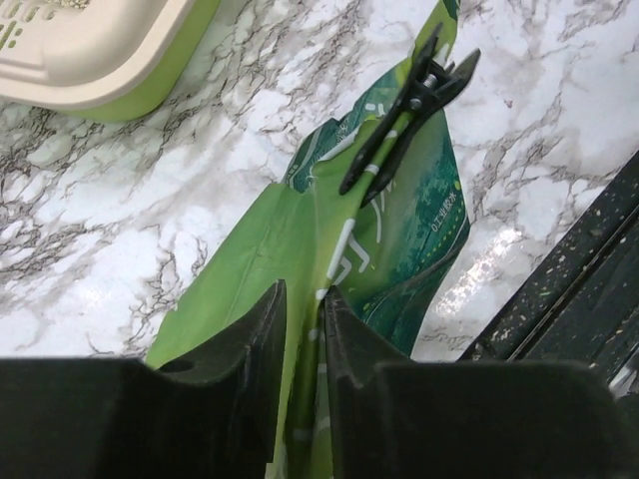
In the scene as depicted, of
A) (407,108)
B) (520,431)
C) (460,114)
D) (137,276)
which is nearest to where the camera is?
(520,431)

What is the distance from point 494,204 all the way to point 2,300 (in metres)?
0.41

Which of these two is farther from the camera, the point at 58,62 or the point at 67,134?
the point at 67,134

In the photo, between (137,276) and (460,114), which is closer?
(137,276)

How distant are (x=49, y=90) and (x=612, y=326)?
17.64 inches

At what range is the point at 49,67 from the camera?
0.24 m

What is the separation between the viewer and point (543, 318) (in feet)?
1.05

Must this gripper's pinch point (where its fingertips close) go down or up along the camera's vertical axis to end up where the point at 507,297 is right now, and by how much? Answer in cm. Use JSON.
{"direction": "down", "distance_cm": 2.5}

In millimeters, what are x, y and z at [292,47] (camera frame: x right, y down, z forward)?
(-27, -177, 349)

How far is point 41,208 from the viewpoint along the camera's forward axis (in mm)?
325

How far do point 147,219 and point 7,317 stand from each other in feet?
0.44

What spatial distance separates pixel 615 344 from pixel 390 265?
0.25 metres

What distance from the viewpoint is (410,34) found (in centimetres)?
35.1

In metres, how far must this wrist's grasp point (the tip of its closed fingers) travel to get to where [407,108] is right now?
0.08

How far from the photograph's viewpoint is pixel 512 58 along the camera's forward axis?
1.141 feet

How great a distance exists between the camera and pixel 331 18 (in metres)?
0.35

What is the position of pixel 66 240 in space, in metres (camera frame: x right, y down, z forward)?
(-0.212, -0.003, 0.321)

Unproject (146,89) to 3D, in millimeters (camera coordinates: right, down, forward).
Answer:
(-133, -117, 292)

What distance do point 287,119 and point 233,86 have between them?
2.26 inches

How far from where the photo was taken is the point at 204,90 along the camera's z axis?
342 millimetres

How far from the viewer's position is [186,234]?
32.2 centimetres

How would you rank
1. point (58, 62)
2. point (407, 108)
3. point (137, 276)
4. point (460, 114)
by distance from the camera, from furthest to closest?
point (460, 114) → point (137, 276) → point (58, 62) → point (407, 108)

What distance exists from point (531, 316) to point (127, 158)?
0.37 meters

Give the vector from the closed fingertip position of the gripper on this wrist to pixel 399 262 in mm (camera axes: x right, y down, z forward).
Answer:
(44, -10, 42)

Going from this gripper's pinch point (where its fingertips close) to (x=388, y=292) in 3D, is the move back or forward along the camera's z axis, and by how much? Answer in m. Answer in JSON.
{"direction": "forward", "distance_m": 0.049}

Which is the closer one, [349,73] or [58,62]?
[58,62]

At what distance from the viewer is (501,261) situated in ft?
1.05
